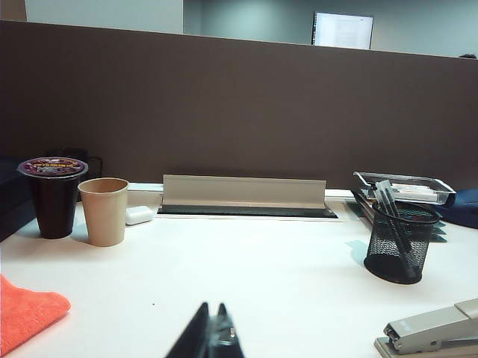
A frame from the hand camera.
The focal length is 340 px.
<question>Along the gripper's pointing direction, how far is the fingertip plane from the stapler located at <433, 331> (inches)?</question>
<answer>~6.5 inches</answer>
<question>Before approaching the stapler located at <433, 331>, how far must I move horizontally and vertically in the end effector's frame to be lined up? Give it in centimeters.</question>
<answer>19.8 centimeters right, 22.2 centimeters down</answer>
